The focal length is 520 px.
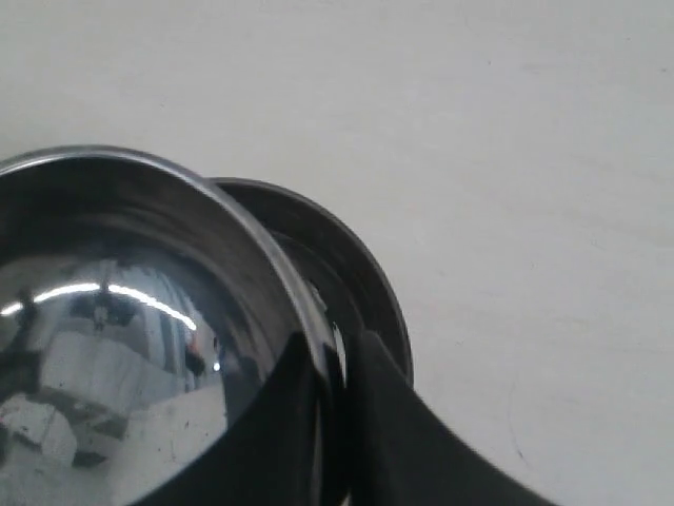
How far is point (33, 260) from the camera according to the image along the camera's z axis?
15.0 centimetres

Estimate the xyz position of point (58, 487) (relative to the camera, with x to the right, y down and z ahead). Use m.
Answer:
(-0.072, 0.066, 0.135)

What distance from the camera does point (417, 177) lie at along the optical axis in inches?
9.97

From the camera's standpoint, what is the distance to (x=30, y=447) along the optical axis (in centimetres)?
13.8

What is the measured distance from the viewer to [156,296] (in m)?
0.153

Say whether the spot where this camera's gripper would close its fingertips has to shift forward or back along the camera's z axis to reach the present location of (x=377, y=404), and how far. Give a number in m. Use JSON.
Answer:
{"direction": "back", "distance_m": 0.035}

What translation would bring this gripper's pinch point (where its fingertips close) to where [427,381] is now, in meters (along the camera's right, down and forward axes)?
(0.041, 0.034, 0.109)

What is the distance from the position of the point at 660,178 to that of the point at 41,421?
0.862ft

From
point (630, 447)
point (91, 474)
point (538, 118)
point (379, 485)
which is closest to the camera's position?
point (379, 485)

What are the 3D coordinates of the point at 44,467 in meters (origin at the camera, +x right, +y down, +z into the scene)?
(-0.076, 0.062, 0.137)

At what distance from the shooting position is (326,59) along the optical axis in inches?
10.77

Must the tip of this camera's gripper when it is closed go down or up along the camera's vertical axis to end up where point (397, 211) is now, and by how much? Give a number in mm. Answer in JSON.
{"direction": "up", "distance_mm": 42}

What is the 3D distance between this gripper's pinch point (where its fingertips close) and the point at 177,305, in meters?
0.057

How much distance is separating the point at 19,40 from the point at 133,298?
221mm

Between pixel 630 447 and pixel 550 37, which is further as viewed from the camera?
pixel 550 37

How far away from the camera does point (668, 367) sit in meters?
0.222

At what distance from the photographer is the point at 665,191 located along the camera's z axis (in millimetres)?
242

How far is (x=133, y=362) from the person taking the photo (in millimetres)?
147

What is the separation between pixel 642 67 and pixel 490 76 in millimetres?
73

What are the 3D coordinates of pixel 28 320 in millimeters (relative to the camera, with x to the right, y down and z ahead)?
(-87, 25, 148)

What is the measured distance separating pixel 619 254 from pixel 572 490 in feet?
0.337

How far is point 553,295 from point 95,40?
0.888 feet

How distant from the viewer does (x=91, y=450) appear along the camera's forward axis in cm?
13.8

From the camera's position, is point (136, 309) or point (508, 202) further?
point (508, 202)

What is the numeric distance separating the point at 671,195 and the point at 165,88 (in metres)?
0.254

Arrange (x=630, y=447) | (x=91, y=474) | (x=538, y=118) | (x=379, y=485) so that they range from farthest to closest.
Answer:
(x=538, y=118) → (x=630, y=447) → (x=91, y=474) → (x=379, y=485)
